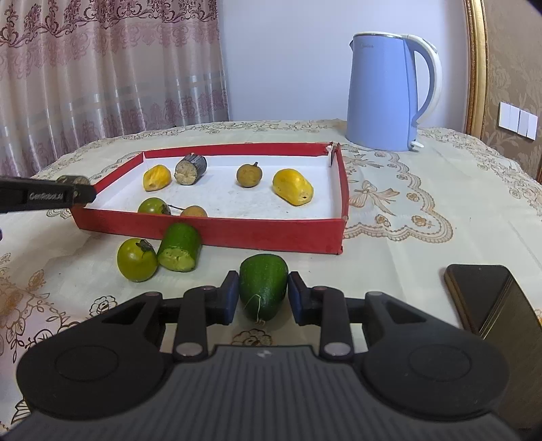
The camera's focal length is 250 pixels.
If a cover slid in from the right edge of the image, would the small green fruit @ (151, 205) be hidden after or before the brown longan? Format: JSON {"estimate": "after"}
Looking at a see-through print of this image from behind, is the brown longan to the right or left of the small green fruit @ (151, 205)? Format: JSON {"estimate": "left"}
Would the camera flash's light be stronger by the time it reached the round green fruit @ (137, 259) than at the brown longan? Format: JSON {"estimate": "yes"}
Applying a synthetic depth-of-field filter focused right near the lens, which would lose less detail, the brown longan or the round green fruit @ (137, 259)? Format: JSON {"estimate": "the round green fruit"}
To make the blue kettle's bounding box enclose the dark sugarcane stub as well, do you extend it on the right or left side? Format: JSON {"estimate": "left"}
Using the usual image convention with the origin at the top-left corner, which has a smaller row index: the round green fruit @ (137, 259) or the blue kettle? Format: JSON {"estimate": "the blue kettle"}
